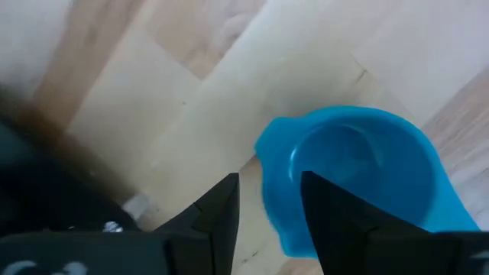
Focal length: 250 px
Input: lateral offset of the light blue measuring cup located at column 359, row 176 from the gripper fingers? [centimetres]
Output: It comes to 4.4 centimetres right.
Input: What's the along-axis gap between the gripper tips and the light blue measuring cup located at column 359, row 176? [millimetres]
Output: Around 9 millimetres to go.
